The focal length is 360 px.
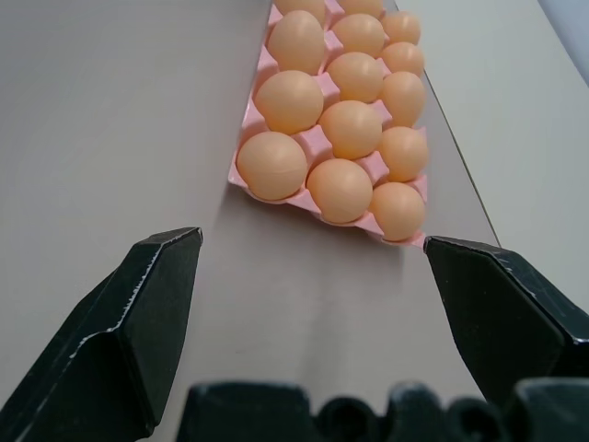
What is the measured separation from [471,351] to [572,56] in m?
0.69

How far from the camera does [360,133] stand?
23.1 centimetres

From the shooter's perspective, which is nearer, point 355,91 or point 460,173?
point 355,91

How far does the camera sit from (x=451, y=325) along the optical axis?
0.297ft

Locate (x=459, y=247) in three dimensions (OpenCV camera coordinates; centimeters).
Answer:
(4.0, 0.6, 8.5)

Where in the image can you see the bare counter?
(120,138)

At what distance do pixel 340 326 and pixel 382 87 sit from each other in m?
0.17

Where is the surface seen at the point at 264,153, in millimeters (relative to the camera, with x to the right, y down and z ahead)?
(-14, -37, 200)

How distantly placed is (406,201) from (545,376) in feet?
0.57

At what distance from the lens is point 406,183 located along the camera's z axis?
253 mm

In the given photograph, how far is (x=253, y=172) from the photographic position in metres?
0.20

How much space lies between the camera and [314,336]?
19.8cm

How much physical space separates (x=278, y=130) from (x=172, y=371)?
0.17 m

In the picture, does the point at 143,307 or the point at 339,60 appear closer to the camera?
the point at 143,307

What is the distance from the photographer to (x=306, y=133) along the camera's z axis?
0.23 m

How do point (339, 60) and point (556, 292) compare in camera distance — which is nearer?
point (556, 292)

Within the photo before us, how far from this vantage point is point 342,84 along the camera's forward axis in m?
0.25

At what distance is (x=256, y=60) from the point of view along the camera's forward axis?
0.934 ft

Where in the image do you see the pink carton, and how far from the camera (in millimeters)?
(322, 147), 227 millimeters
